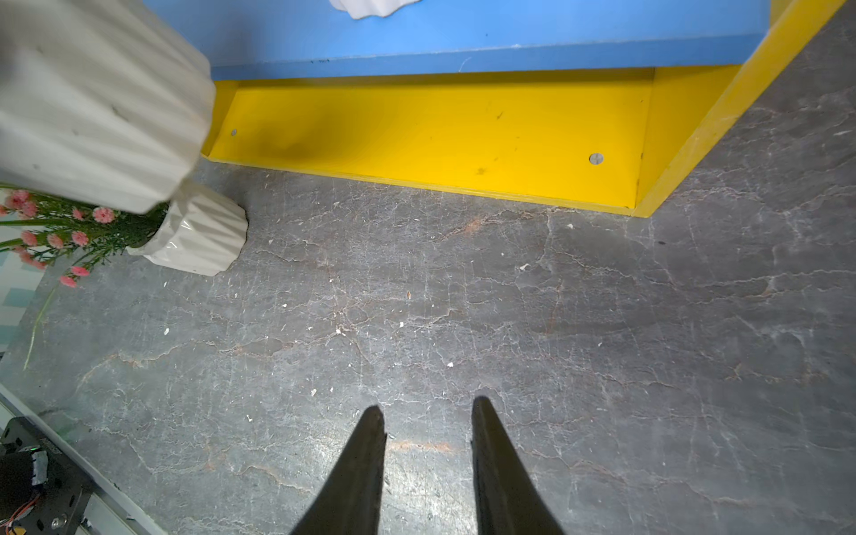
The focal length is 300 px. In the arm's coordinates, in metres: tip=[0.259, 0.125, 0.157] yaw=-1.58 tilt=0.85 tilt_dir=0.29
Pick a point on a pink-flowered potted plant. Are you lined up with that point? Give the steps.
Pink-flowered potted plant: pixel (87, 232)
Going straight down, the gripper lands at: (483, 397)
Error right in the image ~ -0.290 m
Error up in the image ~ 0.110 m
Image right, in the arm's axes = (cos(yaw), sin(yaw)) = (cos(-1.58), sin(-1.58)) = (-0.009, -1.000)
Image up, in the arm's axes = (-sin(yaw), cos(yaw)) = (1.000, -0.009)
Move = error right * image right + error up * image up = -0.290 * (-0.009, -1.000) + 0.110 * (1.000, -0.009) = (0.113, 0.289) m
New position = tip + move = (0.259, 0.125) + (0.113, 0.289) = (0.372, 0.414) m
Length of the move = sqrt(0.113**2 + 0.289**2) = 0.310 m
Lined up (within 0.02 m)? 0.310 >= 0.02, so no
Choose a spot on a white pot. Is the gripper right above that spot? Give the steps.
White pot: pixel (197, 240)
Going straight down, the gripper lands at: (483, 397)
Error right in the image ~ -0.275 m
Error up in the image ~ 0.132 m
Image right, in the arm's axes = (cos(yaw), sin(yaw)) = (cos(-1.58), sin(-1.58)) = (-0.009, -1.000)
Image up, in the arm's axes = (-sin(yaw), cos(yaw)) = (1.000, -0.009)
Move = error right * image right + error up * image up = -0.275 * (-0.009, -1.000) + 0.132 * (1.000, -0.009) = (0.134, 0.274) m
New position = tip + move = (0.259, 0.125) + (0.134, 0.274) = (0.393, 0.399) m
Length of the move = sqrt(0.134**2 + 0.274**2) = 0.305 m
Lined up (within 0.02 m)? 0.305 >= 0.02, so no
